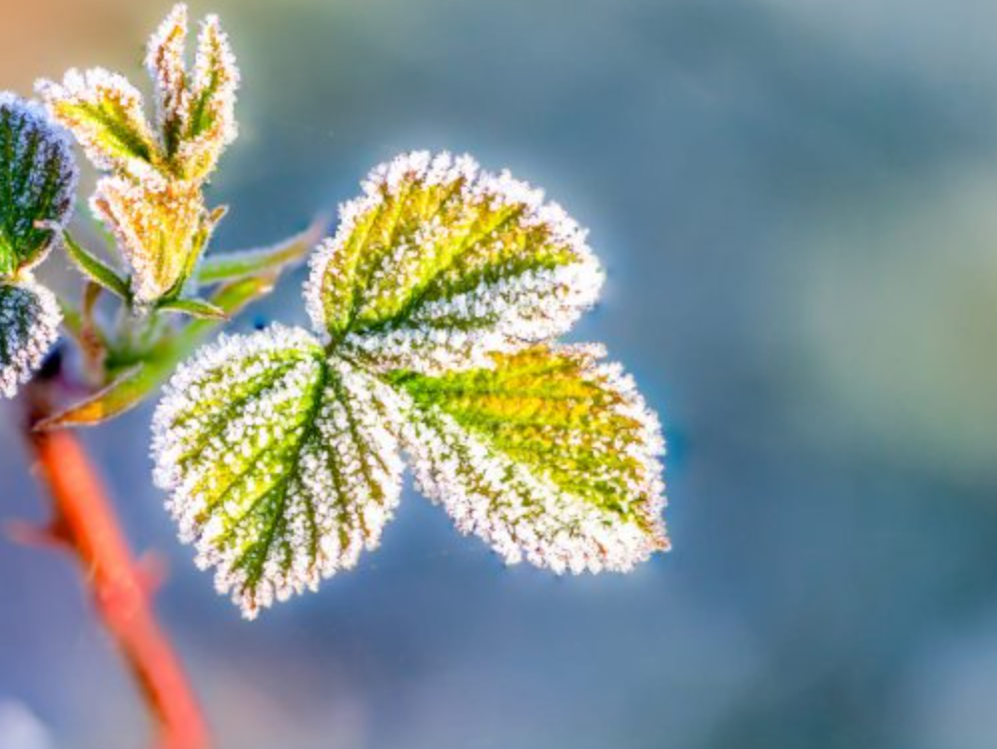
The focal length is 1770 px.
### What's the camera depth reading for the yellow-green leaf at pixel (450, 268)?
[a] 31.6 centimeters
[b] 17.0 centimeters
b

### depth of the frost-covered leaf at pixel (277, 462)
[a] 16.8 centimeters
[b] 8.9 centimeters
a

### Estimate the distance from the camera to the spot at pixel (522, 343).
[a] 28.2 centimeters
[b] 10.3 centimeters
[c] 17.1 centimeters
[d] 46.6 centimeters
c

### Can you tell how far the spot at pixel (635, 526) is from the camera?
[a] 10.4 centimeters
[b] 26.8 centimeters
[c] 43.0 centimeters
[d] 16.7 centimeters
d

